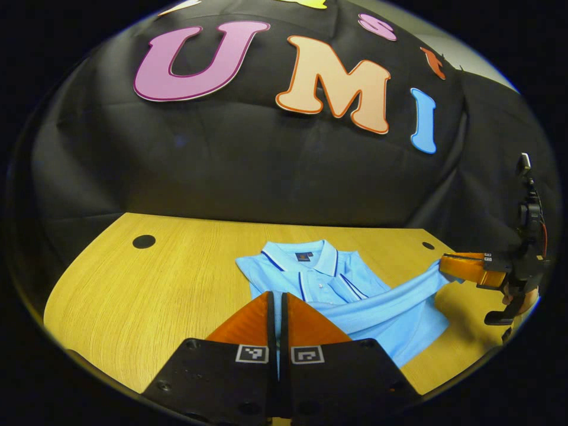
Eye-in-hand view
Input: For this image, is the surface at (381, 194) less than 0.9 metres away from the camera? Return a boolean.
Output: True
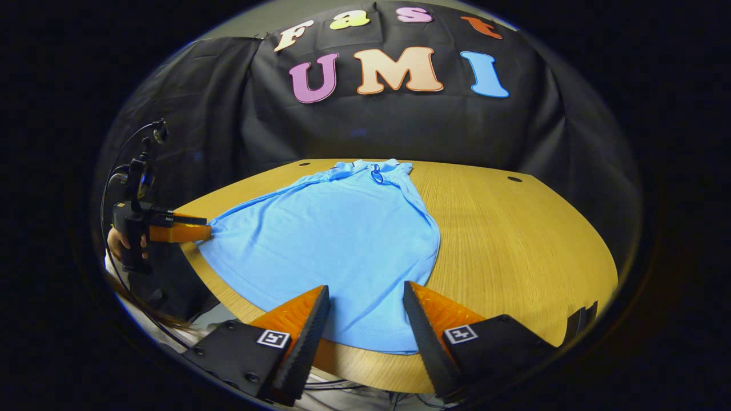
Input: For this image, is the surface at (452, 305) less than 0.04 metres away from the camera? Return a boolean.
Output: False
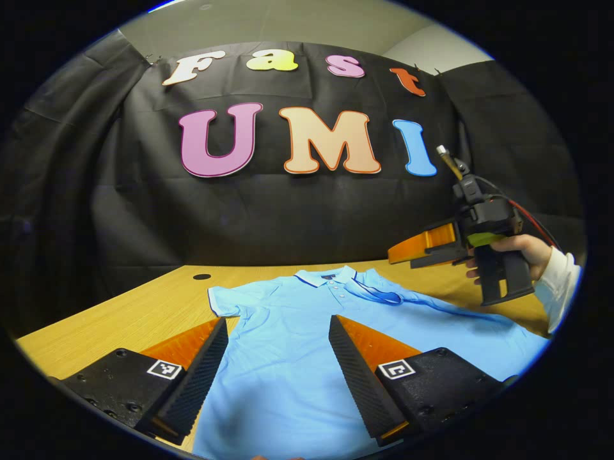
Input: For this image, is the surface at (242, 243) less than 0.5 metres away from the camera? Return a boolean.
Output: False
